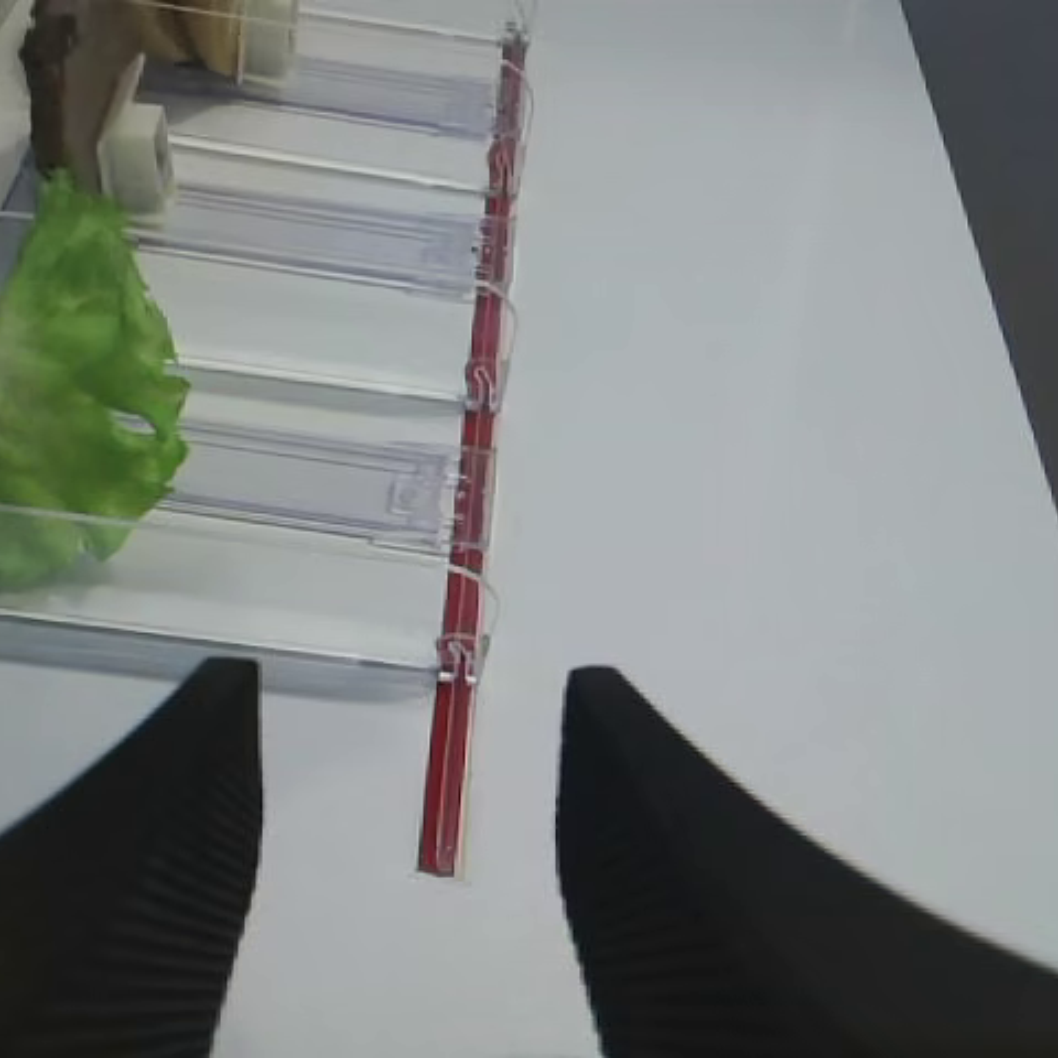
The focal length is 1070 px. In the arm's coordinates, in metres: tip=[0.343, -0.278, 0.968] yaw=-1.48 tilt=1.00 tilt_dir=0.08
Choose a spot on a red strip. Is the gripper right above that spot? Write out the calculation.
Red strip: at (461, 730)
Where the gripper would land: (404, 1012)
Error right in the picture ~ 0.016 m
Error up in the picture ~ 0.073 m
Picture right, in the arm's axes = (cos(yaw), sin(yaw)) = (cos(-1.48), sin(-1.48)) = (0.091, -0.996)
Picture up, in the arm's axes = (-sin(yaw), cos(yaw)) = (0.996, 0.091)
Move = error right * picture right + error up * picture up = 0.016 * (0.091, -0.996) + 0.073 * (0.996, 0.091) = (0.074, -0.009) m
Target = tip + move = (0.343, -0.278) + (0.074, -0.009) = (0.417, -0.287) m
Length of the move = sqrt(0.074**2 + (-0.009)**2) = 0.075 m
Lined up (within 0.02 m)? 0.075 >= 0.02, so no
